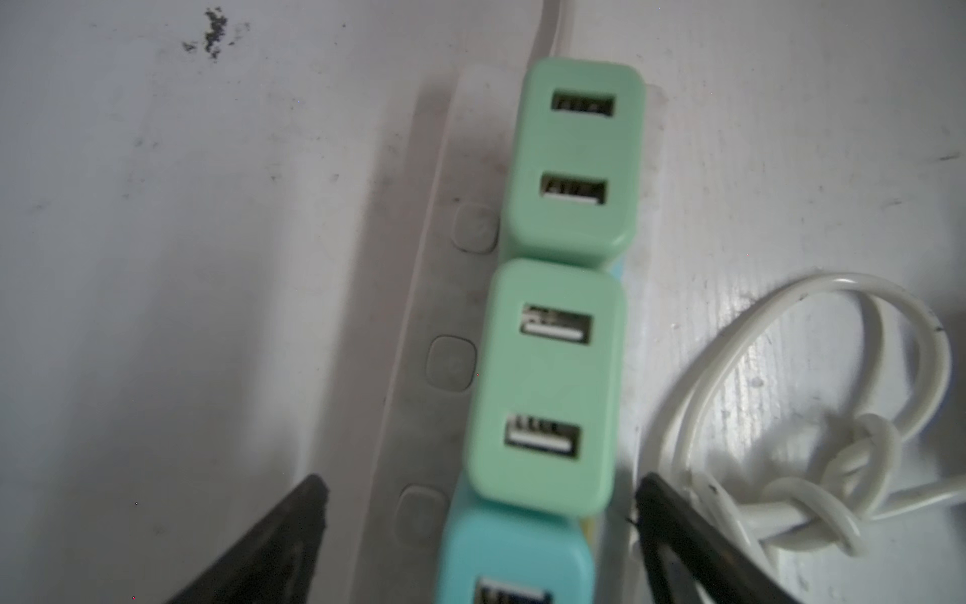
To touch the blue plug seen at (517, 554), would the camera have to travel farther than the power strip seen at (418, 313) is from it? no
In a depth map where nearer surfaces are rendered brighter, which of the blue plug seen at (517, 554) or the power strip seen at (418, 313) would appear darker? the power strip
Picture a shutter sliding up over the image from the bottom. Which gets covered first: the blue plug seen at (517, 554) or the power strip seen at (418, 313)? the blue plug
